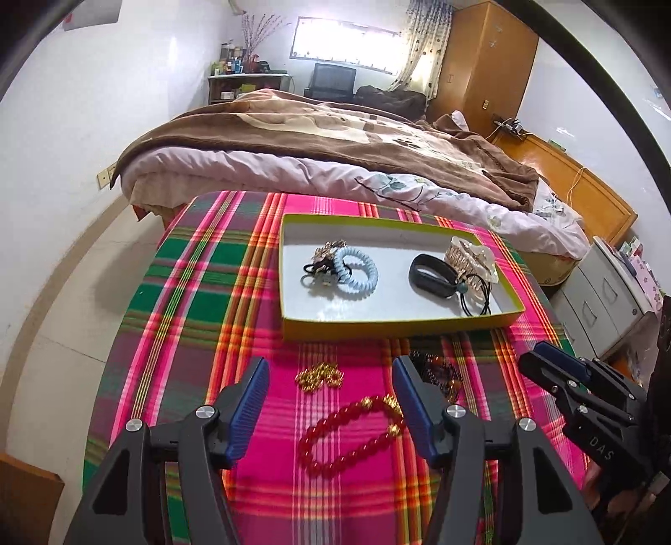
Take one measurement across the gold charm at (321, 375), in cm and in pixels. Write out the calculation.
Physical span ~ 3.8 cm
Opposite edges: (295, 381), (342, 372)
Span in the image = sqrt((342 - 295)**2 + (381 - 372)**2) = 48 px
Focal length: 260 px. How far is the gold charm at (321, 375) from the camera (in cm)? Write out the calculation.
Depth = focal length * physical span / span in the image = 260 * 3.8 / 48 = 20.6 cm
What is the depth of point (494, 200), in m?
0.763
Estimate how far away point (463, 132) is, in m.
1.471
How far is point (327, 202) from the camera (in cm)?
38.5
